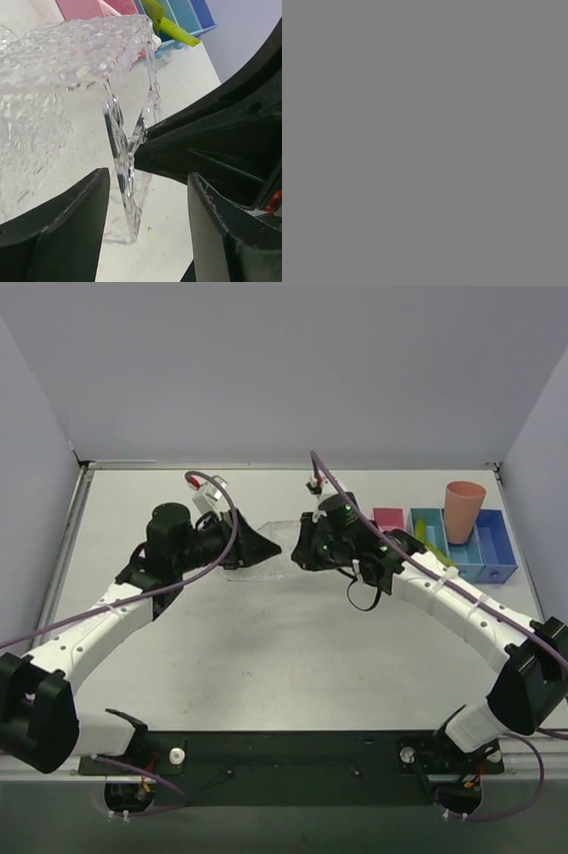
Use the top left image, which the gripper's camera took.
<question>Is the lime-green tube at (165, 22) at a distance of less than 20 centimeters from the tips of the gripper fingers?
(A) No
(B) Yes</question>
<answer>(A)</answer>
